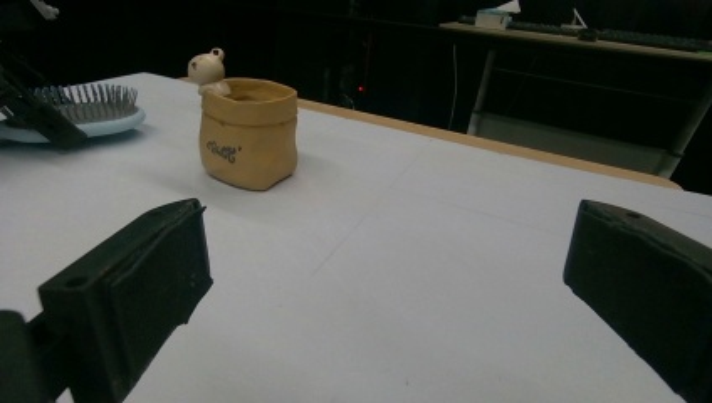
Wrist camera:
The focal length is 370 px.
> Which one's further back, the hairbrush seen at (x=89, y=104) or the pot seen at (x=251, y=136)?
The hairbrush is the farther one.
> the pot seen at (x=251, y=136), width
Around 0.080 m, I'd say.
